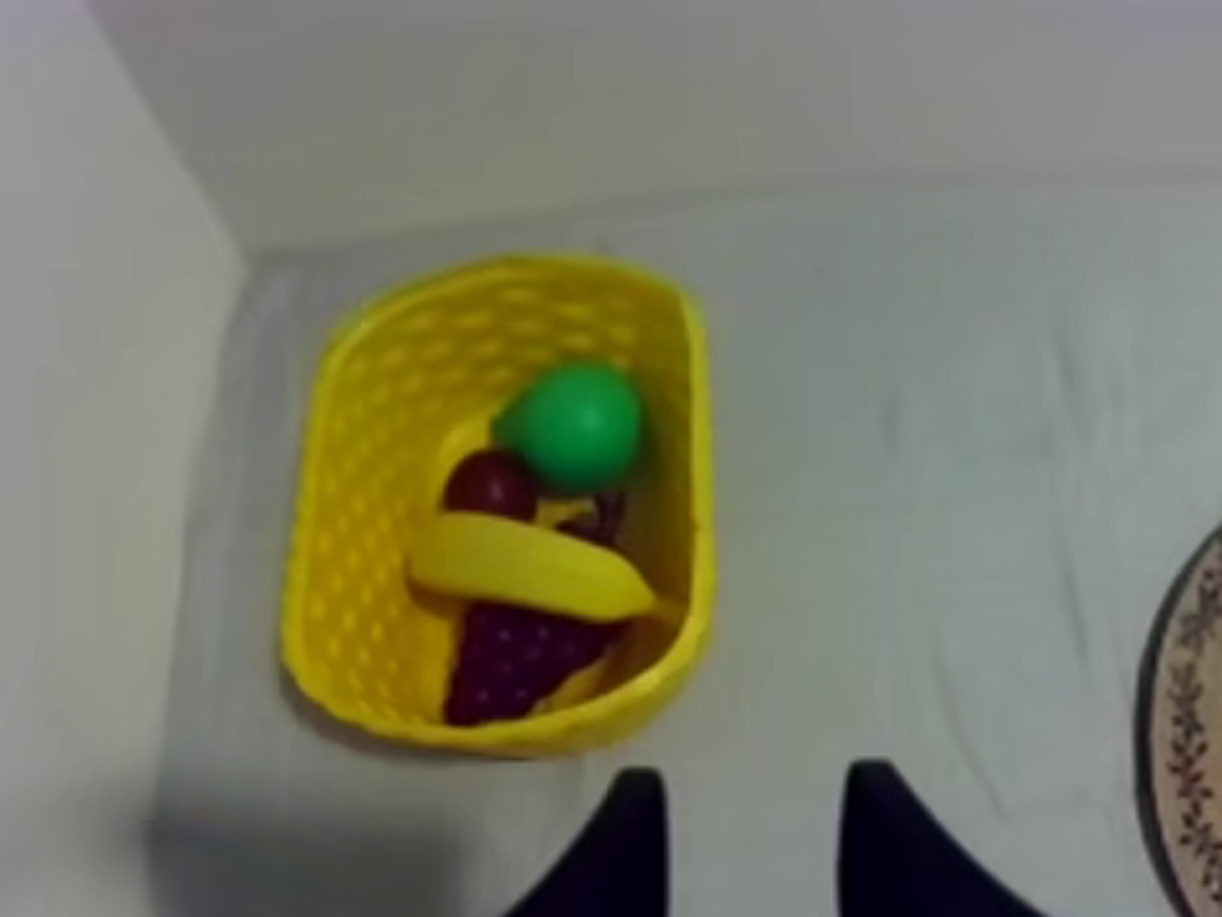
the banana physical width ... 0.037m
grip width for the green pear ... 0.069m
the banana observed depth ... 0.448m
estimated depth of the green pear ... 0.489m
